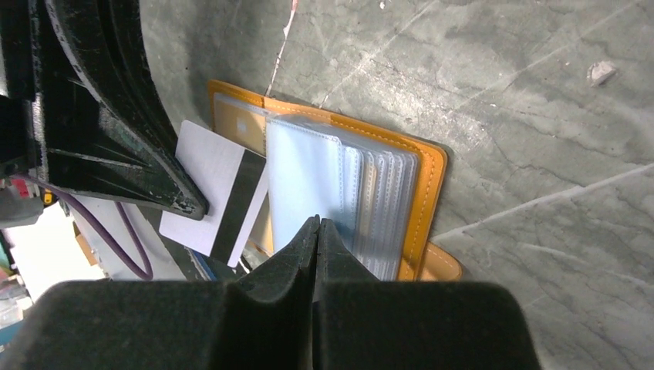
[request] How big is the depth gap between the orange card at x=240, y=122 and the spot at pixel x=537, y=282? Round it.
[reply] about 0.07 m
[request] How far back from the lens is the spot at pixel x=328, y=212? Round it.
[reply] about 0.15 m
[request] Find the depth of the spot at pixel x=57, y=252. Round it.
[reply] about 2.55 m
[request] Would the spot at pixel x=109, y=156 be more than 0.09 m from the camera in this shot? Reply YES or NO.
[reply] YES
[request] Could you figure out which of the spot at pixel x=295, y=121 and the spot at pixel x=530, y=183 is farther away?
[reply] the spot at pixel x=295, y=121
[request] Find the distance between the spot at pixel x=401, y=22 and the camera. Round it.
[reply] about 0.12 m
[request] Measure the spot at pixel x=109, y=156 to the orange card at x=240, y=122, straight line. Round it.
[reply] about 0.07 m
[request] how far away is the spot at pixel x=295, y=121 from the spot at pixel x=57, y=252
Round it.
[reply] about 3.24 m
